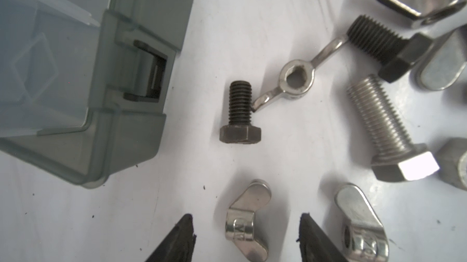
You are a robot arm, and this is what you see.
Tapping the box seen at (129,135) on its left edge sends it which way, away from the centre or toward the centre of the image?
[1] away from the centre
[2] toward the centre
[2] toward the centre
Does a leftward nudge carry the box seen at (129,135) toward the centre or away from the centre of the image?
[1] toward the centre
[2] away from the centre
[2] away from the centre
